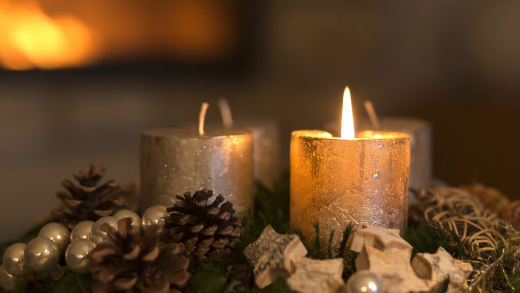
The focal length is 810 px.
<question>Tell me how far it is between point [486, 246] and the silver candle at [196, 165].</question>
<answer>7.2 in</answer>
<question>Is it more than 10 in from the camera to the silver candle at [196, 165]? (Y/N)</question>
<answer>Y</answer>
<question>Has the pine cone at [204, 225] got more than 10 in of space between it and the camera? (Y/N)</question>
<answer>Y</answer>
